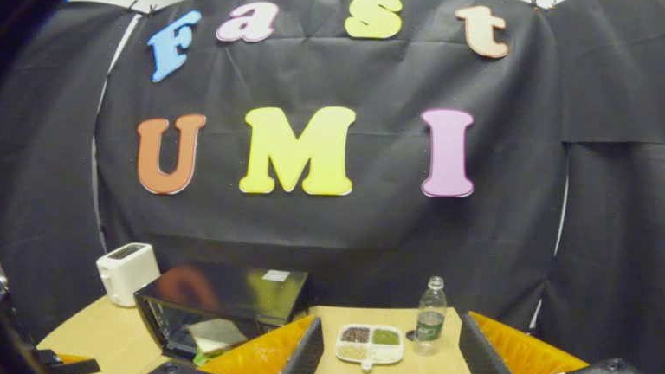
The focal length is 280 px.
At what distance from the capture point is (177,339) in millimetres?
451

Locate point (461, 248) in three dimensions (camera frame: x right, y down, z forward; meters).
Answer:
(0.384, 0.209, 0.756)

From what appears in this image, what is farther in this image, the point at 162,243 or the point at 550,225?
the point at 162,243

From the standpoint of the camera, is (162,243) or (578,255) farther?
(162,243)

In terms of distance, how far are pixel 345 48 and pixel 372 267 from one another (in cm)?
78.1

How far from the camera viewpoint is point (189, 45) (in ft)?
2.679

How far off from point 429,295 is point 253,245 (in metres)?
0.562

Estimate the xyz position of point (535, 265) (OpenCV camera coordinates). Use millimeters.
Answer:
(664, 287, 709)

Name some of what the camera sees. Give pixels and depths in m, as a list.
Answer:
- divided dish (369, 344): 0.536 m

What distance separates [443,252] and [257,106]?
77.0cm

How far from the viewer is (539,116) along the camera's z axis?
0.682 m

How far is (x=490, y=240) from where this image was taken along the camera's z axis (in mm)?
740

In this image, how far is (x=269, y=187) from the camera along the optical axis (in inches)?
32.92

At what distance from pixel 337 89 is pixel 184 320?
813 millimetres

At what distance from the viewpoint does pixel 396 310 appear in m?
0.708

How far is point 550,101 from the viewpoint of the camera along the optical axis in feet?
2.172

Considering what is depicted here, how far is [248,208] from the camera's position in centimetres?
84.6
